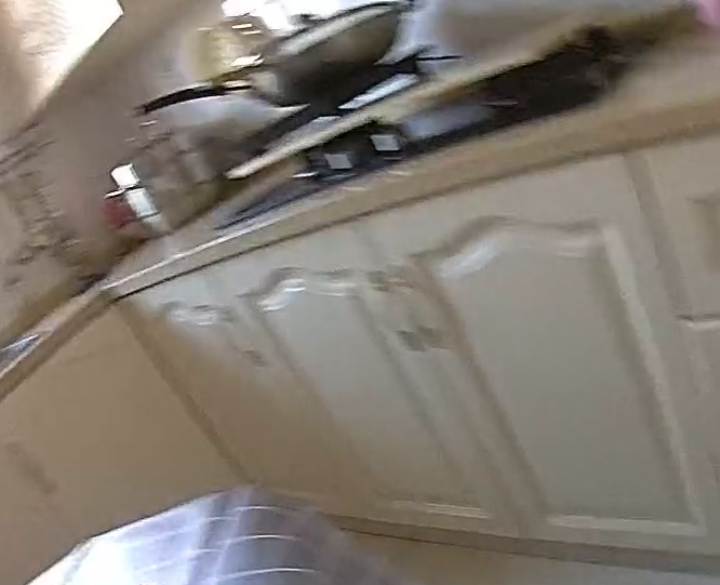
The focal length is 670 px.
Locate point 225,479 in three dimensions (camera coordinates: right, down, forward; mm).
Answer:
(-354, 468, 1649)

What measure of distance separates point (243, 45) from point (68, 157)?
31.12 inches

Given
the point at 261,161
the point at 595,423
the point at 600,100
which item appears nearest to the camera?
the point at 600,100

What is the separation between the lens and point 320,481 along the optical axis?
1478 millimetres

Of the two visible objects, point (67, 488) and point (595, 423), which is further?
point (67, 488)

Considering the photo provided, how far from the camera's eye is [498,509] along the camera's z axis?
1151 mm

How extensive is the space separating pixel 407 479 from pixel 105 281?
36.36 inches

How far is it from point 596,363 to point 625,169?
11.29 inches

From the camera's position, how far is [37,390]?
1.34m

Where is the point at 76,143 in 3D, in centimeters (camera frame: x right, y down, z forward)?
(-93.8, -51.5, 203.6)

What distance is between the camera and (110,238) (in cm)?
210.0

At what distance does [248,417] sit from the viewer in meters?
1.48

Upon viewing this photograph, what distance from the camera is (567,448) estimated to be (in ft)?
3.15

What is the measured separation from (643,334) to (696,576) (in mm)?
514

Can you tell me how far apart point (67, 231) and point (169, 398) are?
2.597ft

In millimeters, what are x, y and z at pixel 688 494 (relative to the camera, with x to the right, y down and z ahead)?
(479, 287, 862)

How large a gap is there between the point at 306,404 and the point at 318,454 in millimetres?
153

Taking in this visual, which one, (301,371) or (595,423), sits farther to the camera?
(301,371)

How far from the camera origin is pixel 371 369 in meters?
1.12

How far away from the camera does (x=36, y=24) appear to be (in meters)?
1.60

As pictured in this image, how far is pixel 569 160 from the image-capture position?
2.304 ft

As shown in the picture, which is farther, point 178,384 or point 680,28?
point 178,384

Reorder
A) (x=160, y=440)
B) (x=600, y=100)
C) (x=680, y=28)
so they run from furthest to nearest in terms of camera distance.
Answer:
(x=160, y=440) > (x=680, y=28) > (x=600, y=100)
